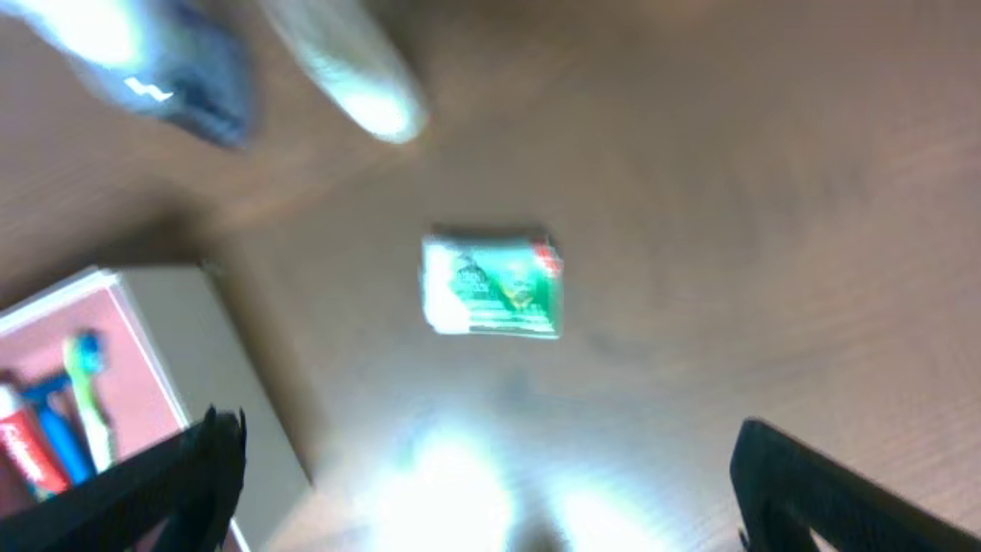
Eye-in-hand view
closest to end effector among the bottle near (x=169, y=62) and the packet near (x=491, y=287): the packet
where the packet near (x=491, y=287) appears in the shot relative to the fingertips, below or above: above
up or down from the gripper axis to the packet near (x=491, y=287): down
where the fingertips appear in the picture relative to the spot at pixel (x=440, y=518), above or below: above
